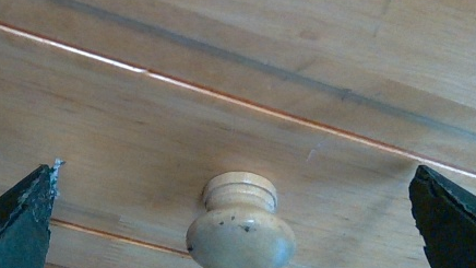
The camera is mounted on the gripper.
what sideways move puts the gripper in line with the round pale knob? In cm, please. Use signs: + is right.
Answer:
+0.3
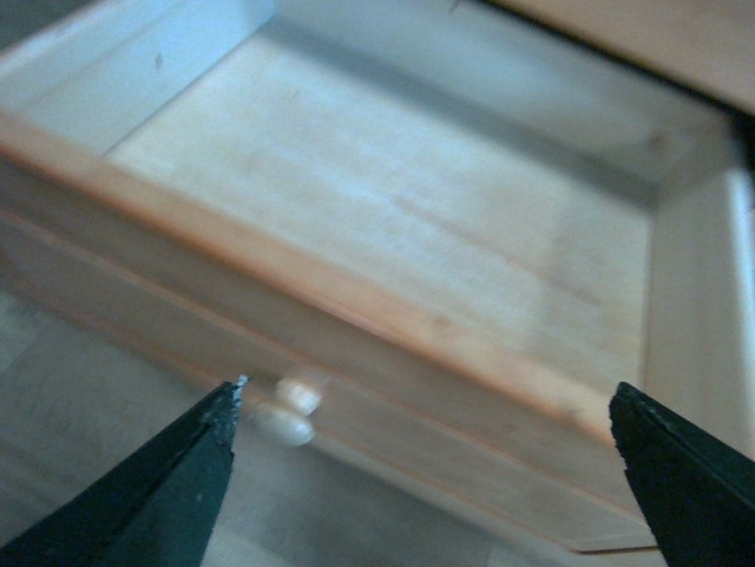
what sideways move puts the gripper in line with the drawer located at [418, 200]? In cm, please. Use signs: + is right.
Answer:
+1.7
